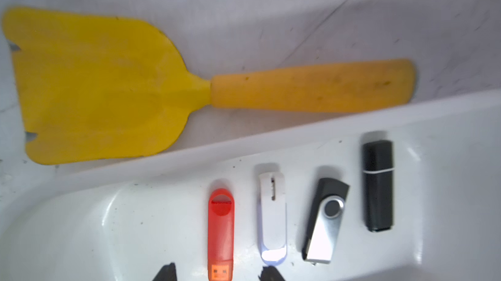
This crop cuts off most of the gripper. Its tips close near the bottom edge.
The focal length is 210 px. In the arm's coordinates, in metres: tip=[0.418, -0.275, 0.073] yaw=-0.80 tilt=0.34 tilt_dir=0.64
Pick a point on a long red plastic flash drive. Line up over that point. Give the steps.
Long red plastic flash drive: pixel (221, 204)
Spot straight below the gripper: (219, 235)
Error right in the picture ≈ 0.001 m
Error up in the picture ≈ 0.018 m
Picture right, in the arm's axes = (cos(yaw), sin(yaw)) = (cos(-0.80), sin(-0.80)) = (0.697, -0.717)
Picture up, in the arm's axes = (-sin(yaw), cos(yaw)) = (0.717, 0.697)
Move = error right × picture right + error up × picture up = 0.001 × (0.697, -0.717) + 0.018 × (0.717, 0.697) = (0.014, 0.012) m
Goal = tip + move = (0.418, -0.275) + (0.014, 0.012) = (0.432, -0.263) m
Distance to move = √(0.014² + 0.012²) = 0.018 m
Lined up before the move (within 0.02 m)? 0.018 < 0.02, so yes
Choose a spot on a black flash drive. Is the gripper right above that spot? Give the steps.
Black flash drive: pixel (377, 151)
Spot straight below the gripper: (219, 235)
Error right in the picture ≈ 0.100 m
Error up in the picture ≈ 0.050 m
Picture right, in the arm's axes = (cos(yaw), sin(yaw)) = (cos(-0.80), sin(-0.80)) = (0.697, -0.717)
Picture up, in the arm's axes = (-sin(yaw), cos(yaw)) = (0.717, 0.697)
Move = error right × picture right + error up × picture up = 0.100 × (0.697, -0.717) + 0.050 × (0.717, 0.697) = (0.106, -0.037) m
Goal = tip + move = (0.418, -0.275) + (0.106, -0.037) = (0.524, -0.312) m
Distance to move = √(0.106² + (-0.037)²) = 0.112 m
Lined up (within 0.02 m)? 0.112 ≥ 0.02, so no
